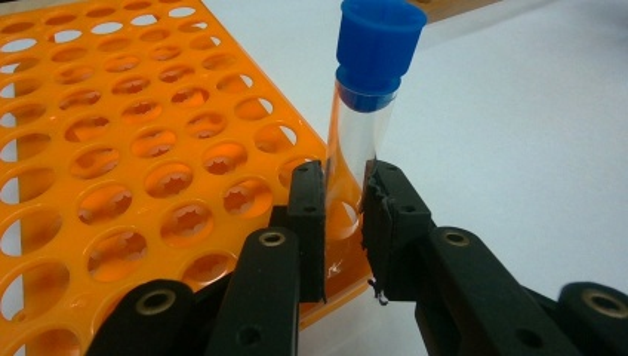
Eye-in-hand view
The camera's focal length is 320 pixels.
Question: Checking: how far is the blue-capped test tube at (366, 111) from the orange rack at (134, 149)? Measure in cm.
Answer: ~10.8 cm

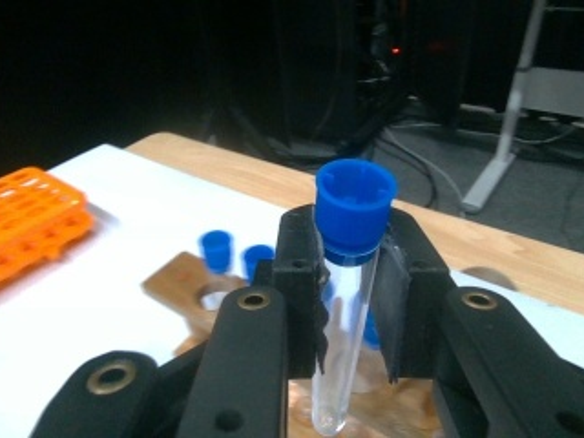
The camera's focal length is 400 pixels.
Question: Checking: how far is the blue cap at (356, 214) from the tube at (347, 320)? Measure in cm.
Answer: ~2.9 cm

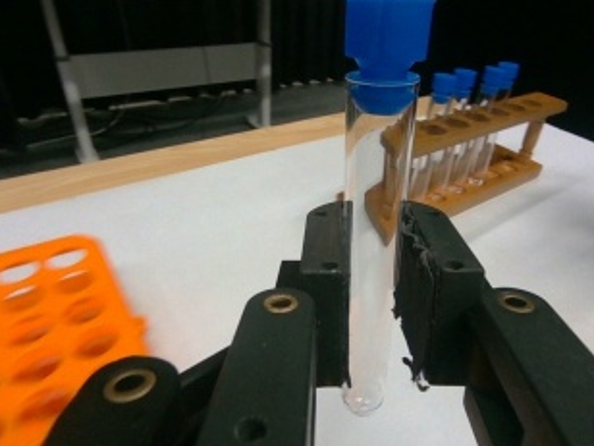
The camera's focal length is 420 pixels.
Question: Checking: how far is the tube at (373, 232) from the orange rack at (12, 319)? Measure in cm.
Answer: ~19.3 cm

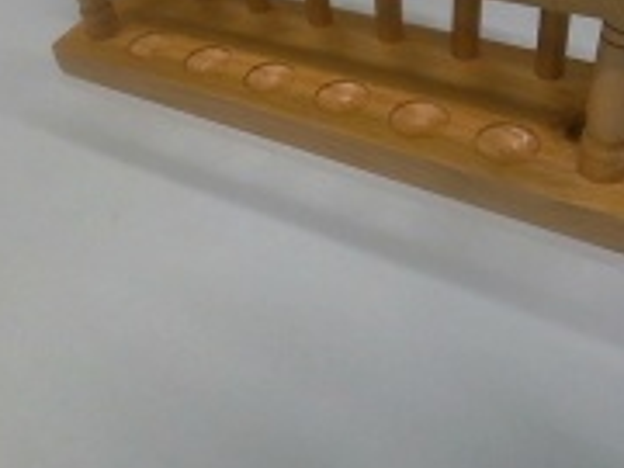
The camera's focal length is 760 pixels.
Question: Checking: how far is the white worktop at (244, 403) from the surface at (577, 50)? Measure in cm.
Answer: ~18.4 cm

